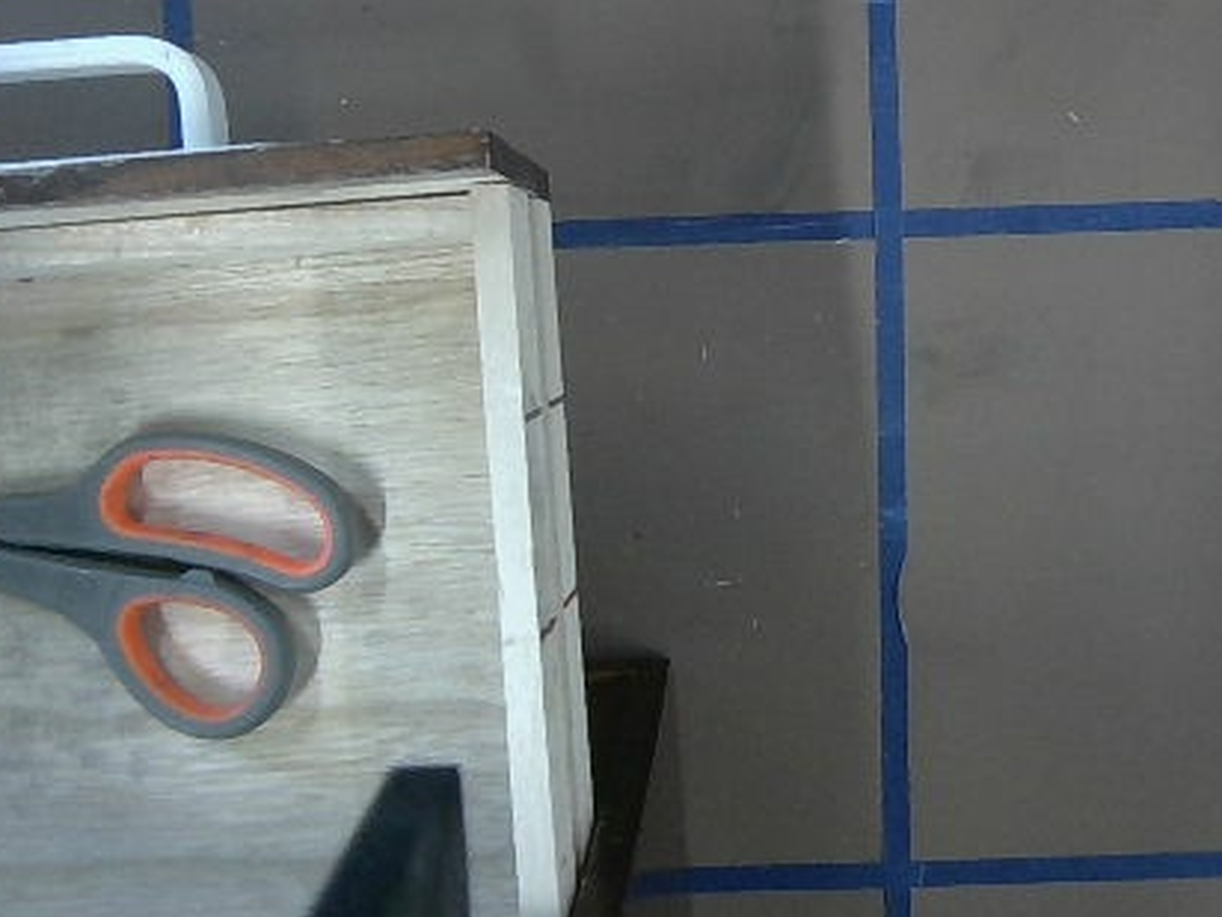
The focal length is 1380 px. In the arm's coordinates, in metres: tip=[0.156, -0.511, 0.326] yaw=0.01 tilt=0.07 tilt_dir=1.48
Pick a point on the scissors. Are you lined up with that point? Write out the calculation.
Scissors: pixel (143, 550)
Spot straight below the gripper: (808, 418)
Offset right in the picture: about -0.178 m
Offset up in the picture: about -0.014 m
Picture right, in the arm's axes = (cos(yaw), sin(yaw)) = (cos(0.01), sin(0.01)) = (1.000, 0.010)
Picture up, in the arm's axes = (-sin(yaw), cos(yaw)) = (-0.010, 1.000)
Move = offset right * picture right + offset up * picture up = -0.178 * (1.000, 0.010) + (-0.014) * (-0.010, 1.000) = (-0.178, -0.016) m
Target = tip + move = (0.156, -0.511) + (-0.178, -0.016) = (-0.022, -0.527) m
Distance to move = sqrt((-0.178)^2 + (-0.016)^2) = 0.179 m
Lined up (within 0.02 m)? 0.179 >= 0.02, so no
